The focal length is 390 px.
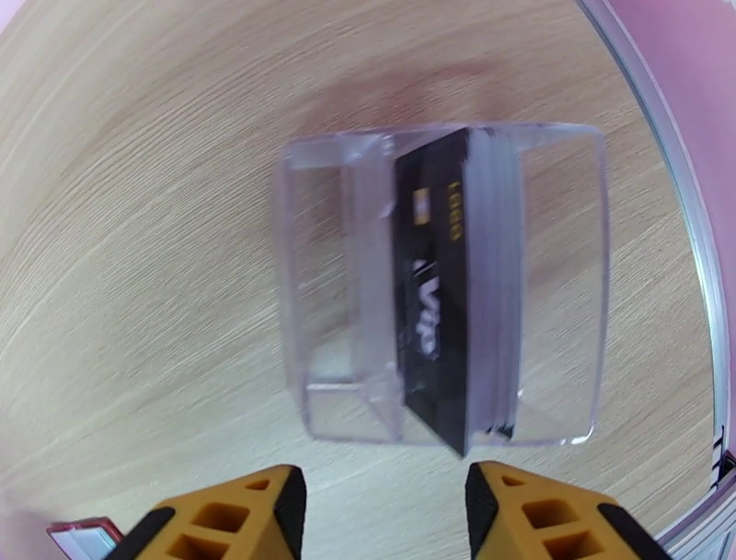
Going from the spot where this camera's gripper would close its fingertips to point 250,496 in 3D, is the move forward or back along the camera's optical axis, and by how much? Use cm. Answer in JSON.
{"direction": "back", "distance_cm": 1.9}

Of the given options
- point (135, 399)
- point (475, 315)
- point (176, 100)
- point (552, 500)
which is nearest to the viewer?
point (552, 500)

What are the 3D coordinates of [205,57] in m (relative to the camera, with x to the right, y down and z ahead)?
(-0.089, -0.117, 0.152)

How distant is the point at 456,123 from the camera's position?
0.16 m

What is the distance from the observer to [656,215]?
6.31 inches

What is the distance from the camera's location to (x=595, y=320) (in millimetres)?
169

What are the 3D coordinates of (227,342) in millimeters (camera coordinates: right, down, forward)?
(-74, 25, 173)

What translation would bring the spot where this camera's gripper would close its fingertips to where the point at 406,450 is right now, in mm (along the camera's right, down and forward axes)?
(9, 30, 90)

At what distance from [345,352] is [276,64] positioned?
139 millimetres

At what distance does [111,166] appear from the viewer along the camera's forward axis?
6.32 inches

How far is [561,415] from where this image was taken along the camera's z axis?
0.578ft

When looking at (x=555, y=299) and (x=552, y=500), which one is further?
(x=555, y=299)

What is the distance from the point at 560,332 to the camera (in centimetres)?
17.0

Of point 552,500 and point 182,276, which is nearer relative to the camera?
point 552,500

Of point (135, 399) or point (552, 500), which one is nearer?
point (552, 500)

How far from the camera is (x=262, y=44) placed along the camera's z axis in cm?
15.1

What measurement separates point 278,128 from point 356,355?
10.8 cm

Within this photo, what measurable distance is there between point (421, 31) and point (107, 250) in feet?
0.64

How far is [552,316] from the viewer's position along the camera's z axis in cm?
16.9

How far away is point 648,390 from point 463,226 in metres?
0.17

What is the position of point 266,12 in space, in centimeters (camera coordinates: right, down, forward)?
(-5.8, -13.9, 14.8)

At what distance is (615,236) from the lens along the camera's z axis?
0.16 metres

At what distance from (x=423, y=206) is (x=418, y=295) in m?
0.03

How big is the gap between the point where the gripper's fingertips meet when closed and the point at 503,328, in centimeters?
5.0

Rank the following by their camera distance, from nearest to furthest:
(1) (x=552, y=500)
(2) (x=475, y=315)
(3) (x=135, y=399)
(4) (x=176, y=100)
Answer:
(1) (x=552, y=500)
(2) (x=475, y=315)
(4) (x=176, y=100)
(3) (x=135, y=399)

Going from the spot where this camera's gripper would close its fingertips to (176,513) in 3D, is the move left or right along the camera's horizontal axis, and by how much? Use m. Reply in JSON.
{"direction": "left", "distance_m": 0.045}

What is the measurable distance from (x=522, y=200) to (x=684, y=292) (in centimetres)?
11.5
